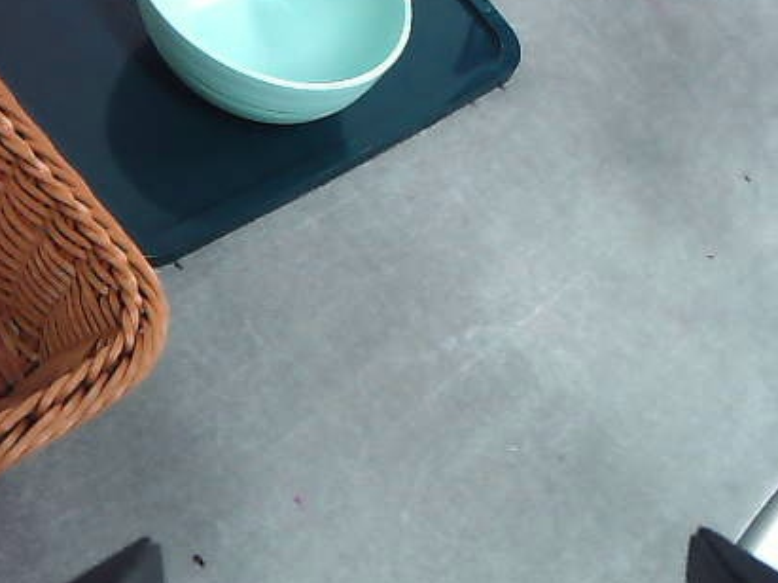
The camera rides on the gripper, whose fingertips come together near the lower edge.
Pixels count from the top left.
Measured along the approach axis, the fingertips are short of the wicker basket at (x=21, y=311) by 7.6 inches.
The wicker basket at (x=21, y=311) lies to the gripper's left.
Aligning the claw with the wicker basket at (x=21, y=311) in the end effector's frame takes 5.8 inches to the left and 1.0 inches down.
